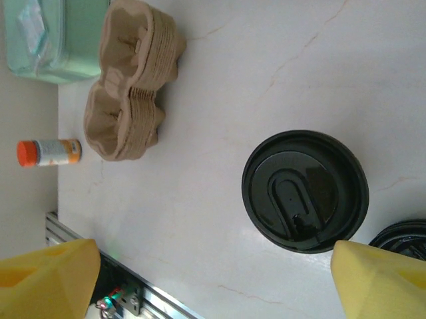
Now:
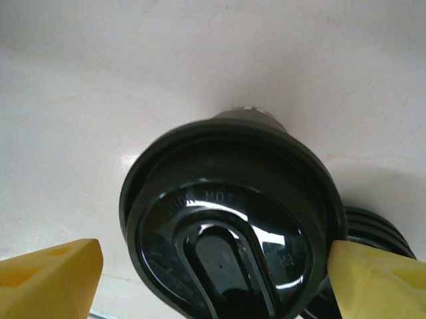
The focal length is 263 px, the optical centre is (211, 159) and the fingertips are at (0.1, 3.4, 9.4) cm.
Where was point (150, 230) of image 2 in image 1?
[254, 185]
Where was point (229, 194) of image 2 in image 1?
[291, 158]
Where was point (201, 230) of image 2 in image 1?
[280, 180]
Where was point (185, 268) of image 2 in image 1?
[272, 204]
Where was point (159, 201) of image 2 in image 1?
[260, 167]
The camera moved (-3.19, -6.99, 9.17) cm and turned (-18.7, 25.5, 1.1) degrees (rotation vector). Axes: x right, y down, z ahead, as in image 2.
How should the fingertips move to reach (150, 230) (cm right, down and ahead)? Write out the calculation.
Match in image 1: (254, 185)
Lens distortion: small
Without the rotation = (254, 185) rotated by (18.7, -25.5, -1.1) degrees = (133, 96)
Parallax in y = 96 − 230 = -134 px
Pixels from centre = 96 − 159 = -63 px
Depth = (focal length × move down − pixels from centre × move ahead) ÷ parallax = (263 × (-6.99) − (-63) × 9.17) ÷ (-134) = (-1838.37 − (-577.71)) ÷ (-134) = -1260.66 ÷ (-134) = 9.4 cm
Right of the camera = (x − centre x) × depth ÷ focal length = (150 − 211) × 9.4 ÷ 263 = -2.2 cm
Down from the camera = (y − centre y) × depth ÷ focal length = (230 − 159) × 9.4 ÷ 263 = 2.5 cm
Offset = (right, down, depth) − fingertips = (-2.2, 2.5, 9.4) − (0.1, 3.4, 9.4) = (-2.3, -0.9, 0.0) cm
Between the fingers? maybe
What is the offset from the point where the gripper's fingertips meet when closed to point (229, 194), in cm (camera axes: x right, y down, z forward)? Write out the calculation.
Match in image 1: (291, 158)
Lens distortion: small
Without the rotation = (291, 158) rotated by (18.7, -25.5, -1.1) degrees = (170, 68)
Parallax in y = 68 − 194 = -126 px
Pixels from centre = 68 − 159 = -91 px
Depth = (focal length × move down − pixels from centre × move ahead) ÷ parallax = (263 × (-6.99) − (-91) × 9.17) ÷ (-126) = (-1838.37 − (-834.47)) ÷ (-126) = -1003.9 ÷ (-126) = 8.0 cm
Right of the camera = (x − centre x) × depth ÷ focal length = (229 − 211) × 8.0 ÷ 263 = 0.5 cm
Down from the camera = (y − centre y) × depth ÷ focal length = (194 − 159) × 8.0 ÷ 263 = 1.1 cm
Offset = (right, down, depth) − fingertips = (0.5, 1.1, 8.0) − (0.1, 3.4, 9.4) = (0.4, -2.3, -1.4) cm
Between the fingers? no
